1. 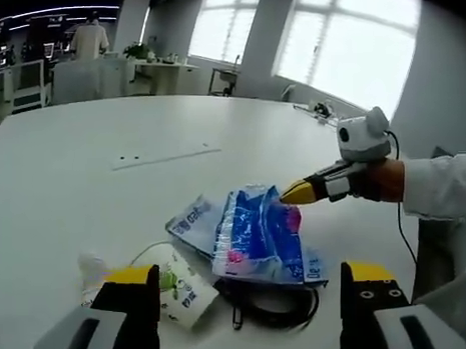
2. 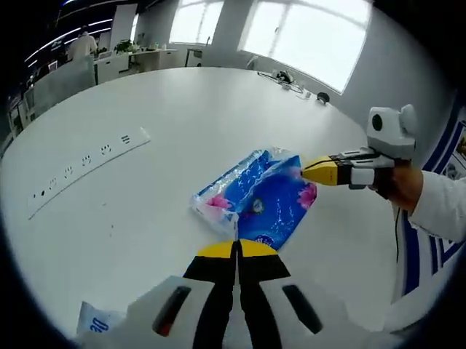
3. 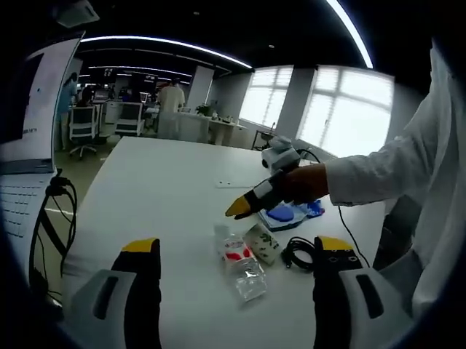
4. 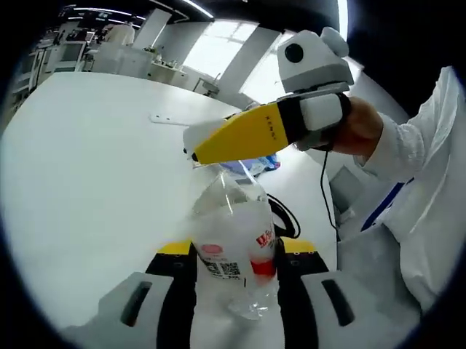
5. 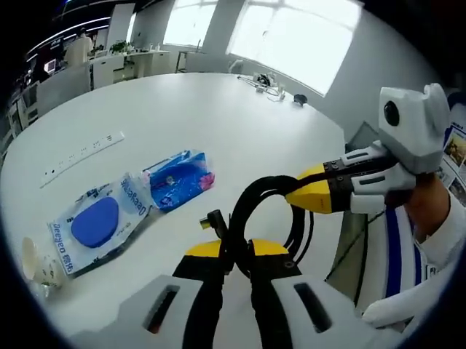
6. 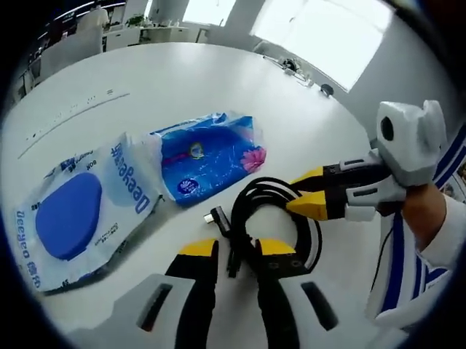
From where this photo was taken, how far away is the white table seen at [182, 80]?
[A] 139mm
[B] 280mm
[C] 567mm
[B] 280mm
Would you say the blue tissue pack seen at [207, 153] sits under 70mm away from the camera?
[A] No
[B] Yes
[A] No
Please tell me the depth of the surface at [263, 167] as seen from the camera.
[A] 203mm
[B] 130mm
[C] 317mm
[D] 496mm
[A] 203mm
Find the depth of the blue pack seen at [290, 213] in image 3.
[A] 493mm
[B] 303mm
[A] 493mm
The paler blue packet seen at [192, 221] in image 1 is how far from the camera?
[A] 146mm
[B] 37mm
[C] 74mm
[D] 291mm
[D] 291mm
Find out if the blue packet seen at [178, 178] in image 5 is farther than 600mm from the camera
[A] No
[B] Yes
[A] No
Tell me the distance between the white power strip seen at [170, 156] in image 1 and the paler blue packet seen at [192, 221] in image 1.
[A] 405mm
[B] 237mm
[B] 237mm
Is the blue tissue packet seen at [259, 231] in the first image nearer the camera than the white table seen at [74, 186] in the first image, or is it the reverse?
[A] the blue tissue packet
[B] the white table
[A] the blue tissue packet
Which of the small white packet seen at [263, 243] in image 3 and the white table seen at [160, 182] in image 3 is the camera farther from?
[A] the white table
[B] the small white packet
[A] the white table
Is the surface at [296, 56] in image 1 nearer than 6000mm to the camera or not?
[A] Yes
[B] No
[A] Yes
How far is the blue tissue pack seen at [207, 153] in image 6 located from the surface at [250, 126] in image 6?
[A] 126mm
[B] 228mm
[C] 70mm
[C] 70mm
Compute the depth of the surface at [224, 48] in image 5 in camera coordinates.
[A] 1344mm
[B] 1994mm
[B] 1994mm
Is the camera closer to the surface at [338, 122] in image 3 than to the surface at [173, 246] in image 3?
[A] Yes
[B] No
[B] No
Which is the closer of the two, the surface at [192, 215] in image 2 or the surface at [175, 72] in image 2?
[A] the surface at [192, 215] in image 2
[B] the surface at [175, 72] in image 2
[A] the surface at [192, 215] in image 2
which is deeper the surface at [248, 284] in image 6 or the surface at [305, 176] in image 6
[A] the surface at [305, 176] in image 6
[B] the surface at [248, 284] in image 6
[A] the surface at [305, 176] in image 6
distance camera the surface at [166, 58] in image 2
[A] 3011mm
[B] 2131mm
[B] 2131mm
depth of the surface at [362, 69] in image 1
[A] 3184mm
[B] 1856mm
[B] 1856mm
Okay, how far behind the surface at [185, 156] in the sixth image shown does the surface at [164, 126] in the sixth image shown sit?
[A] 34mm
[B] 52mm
[A] 34mm
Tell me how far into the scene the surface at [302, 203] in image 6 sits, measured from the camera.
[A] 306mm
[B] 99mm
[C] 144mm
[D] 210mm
[C] 144mm
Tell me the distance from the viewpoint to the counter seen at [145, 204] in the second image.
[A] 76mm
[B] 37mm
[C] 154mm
[C] 154mm
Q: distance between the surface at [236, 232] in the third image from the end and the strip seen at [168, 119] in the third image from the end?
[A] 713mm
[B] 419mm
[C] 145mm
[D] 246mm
[B] 419mm
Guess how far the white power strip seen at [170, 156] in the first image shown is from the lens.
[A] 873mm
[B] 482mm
[B] 482mm
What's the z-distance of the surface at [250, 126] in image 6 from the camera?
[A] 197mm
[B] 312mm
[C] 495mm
[A] 197mm
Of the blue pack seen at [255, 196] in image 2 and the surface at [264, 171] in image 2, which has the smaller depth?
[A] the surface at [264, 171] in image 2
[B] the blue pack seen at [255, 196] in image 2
[B] the blue pack seen at [255, 196] in image 2
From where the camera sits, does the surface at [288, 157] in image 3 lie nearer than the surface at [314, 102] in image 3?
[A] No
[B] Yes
[B] Yes
